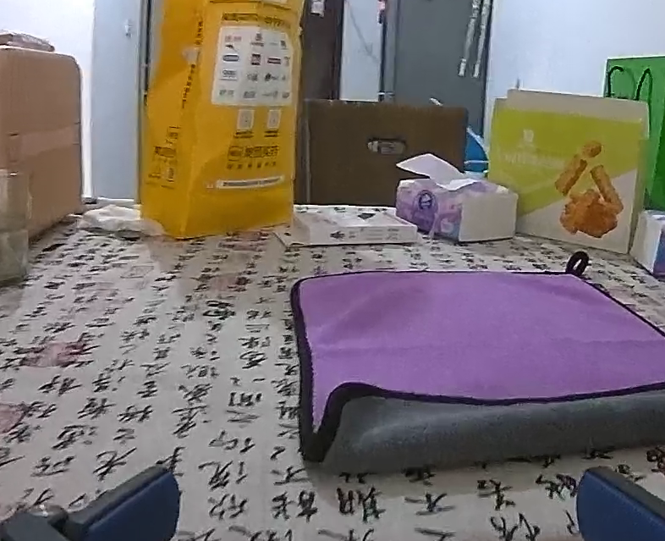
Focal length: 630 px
[request] the depth at point (259, 241)?
[reply] 73.3 cm
[request] which one is more distant point (341, 68) or point (315, 378)
[reply] point (341, 68)
[request] How far is point (374, 87) from me, looking through this camera?
[reply] 487.3 cm
[request] Identify the one closer to the camera: point (467, 196) or point (435, 373).
[reply] point (435, 373)
[request] how far is it point (364, 95) to point (435, 373)
[reply] 478.9 cm
[request] Roughly how far is point (315, 378) from point (467, 196) in the actual scene?
[reply] 43.3 cm
